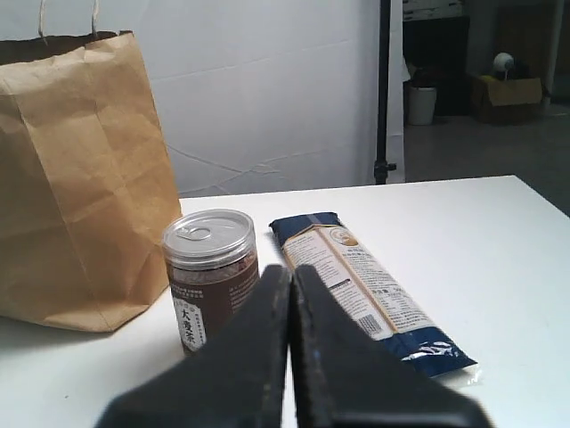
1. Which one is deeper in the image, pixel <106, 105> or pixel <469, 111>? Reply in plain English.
Of pixel <469, 111> and pixel <106, 105>, the one farther from the camera is pixel <469, 111>.
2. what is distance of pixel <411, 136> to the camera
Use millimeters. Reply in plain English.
Pixel <411, 136> has a depth from the camera of 3538 mm.
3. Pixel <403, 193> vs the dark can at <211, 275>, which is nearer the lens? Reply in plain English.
Between pixel <403, 193> and the dark can at <211, 275>, the one more in the foreground is the dark can at <211, 275>.
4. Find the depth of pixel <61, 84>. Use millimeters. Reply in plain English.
Seen from the camera, pixel <61, 84> lies at a depth of 366 mm.
